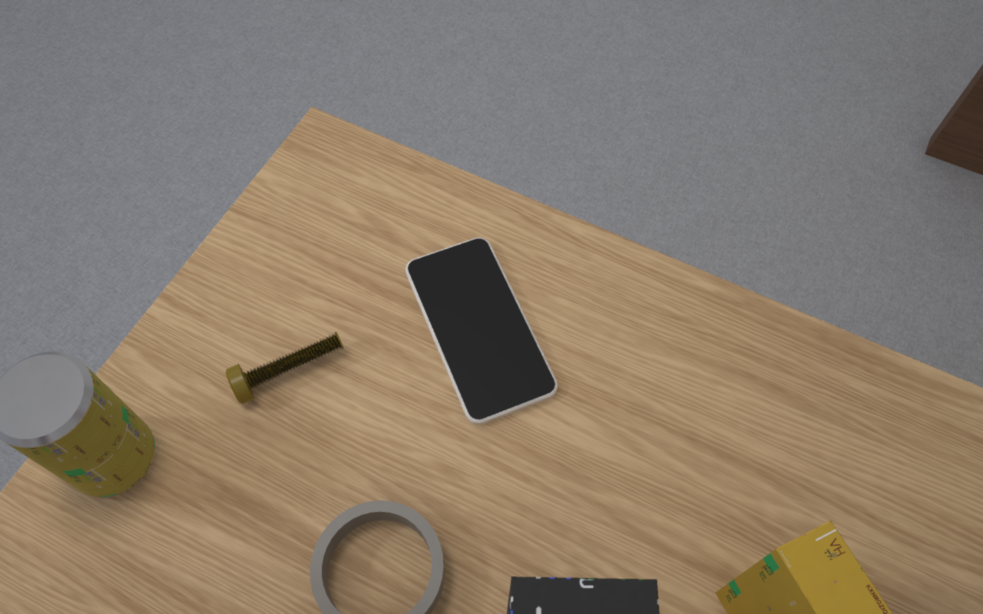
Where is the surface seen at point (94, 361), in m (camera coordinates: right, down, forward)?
(-0.805, 0.111, 1.694)

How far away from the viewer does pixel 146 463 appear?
2.047 ft

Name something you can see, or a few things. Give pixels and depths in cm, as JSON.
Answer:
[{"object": "can", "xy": [74, 424], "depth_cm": 52.6}, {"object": "phone", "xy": [480, 331], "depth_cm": 68.1}]

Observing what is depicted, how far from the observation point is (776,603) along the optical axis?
0.495 metres

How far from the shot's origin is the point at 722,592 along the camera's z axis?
0.577 metres

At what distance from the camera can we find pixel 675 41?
83.46 inches

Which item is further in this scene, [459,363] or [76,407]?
[459,363]

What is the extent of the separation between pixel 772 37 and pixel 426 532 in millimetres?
1916

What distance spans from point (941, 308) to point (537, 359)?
141.9 cm

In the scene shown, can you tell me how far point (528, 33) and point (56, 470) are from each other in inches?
71.26

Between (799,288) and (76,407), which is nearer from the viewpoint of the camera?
(76,407)

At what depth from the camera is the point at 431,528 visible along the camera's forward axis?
1.935 feet

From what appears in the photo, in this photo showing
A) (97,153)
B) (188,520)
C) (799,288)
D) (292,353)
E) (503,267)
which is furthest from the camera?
(97,153)

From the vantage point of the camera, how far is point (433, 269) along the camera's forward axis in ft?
2.326

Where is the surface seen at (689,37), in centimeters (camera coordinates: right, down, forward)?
(50.4, -68.6, 212.6)

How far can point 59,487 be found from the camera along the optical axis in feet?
2.058

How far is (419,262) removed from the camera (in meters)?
0.712

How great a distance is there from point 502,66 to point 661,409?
1.579 meters
